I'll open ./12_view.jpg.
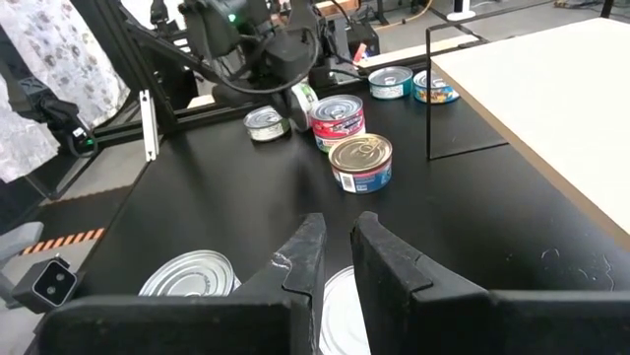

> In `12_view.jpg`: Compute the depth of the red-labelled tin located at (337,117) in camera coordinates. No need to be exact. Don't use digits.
Forty-nine centimetres
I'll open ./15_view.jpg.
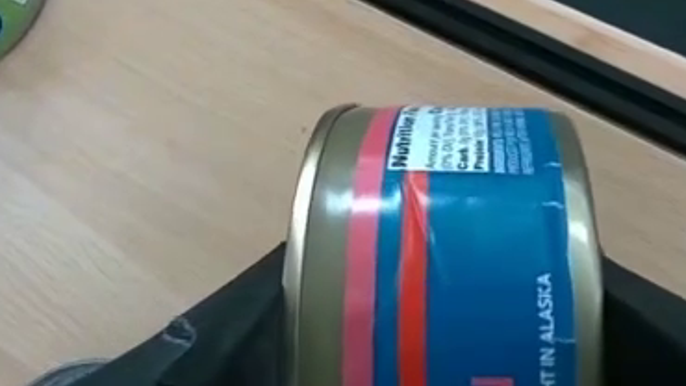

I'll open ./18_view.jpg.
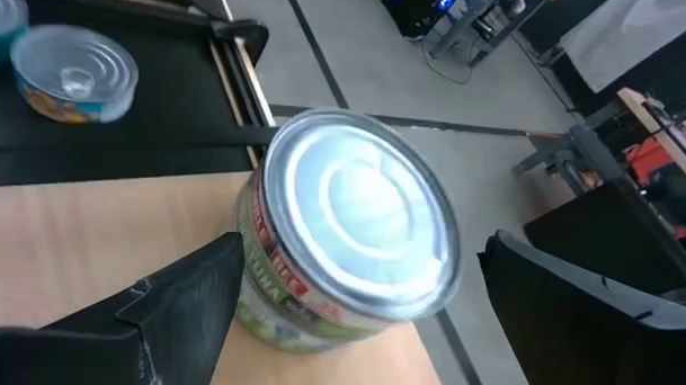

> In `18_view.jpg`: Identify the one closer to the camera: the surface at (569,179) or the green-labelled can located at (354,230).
The green-labelled can located at (354,230)
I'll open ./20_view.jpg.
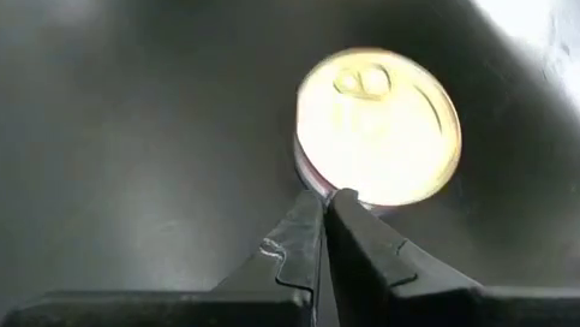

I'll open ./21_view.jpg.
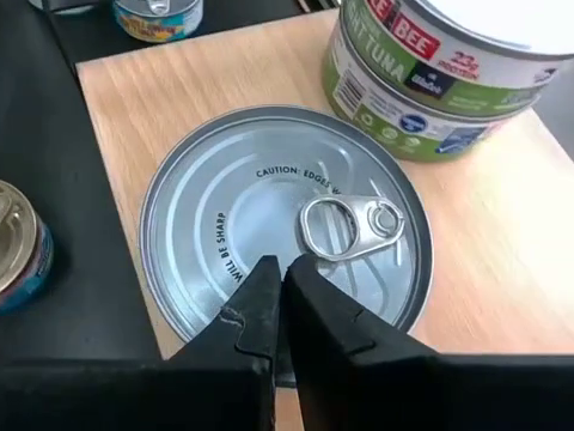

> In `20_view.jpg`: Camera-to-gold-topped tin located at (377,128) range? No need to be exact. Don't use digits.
Twenty centimetres
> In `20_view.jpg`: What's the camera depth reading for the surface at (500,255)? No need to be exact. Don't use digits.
Twenty-two centimetres
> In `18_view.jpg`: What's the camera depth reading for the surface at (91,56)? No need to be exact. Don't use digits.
Thirty-one centimetres
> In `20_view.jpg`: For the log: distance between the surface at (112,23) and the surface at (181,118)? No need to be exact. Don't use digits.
Nine centimetres
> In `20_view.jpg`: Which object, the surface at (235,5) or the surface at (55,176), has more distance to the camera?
The surface at (235,5)
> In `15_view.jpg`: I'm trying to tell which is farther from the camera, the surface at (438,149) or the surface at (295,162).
The surface at (295,162)
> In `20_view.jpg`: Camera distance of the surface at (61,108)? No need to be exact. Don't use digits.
Twenty-three centimetres
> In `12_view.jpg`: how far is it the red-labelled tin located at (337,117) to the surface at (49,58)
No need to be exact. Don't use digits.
Two hundred sixty centimetres
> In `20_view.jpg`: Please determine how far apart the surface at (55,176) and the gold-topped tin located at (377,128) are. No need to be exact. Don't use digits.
Eighteen centimetres
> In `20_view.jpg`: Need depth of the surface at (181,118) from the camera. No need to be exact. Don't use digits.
Twenty-four centimetres
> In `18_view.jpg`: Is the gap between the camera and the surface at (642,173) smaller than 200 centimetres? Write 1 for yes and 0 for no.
0
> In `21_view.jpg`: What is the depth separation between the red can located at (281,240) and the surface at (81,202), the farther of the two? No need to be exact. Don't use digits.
Sixteen centimetres
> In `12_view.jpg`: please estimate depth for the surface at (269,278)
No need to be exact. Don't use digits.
Seven centimetres
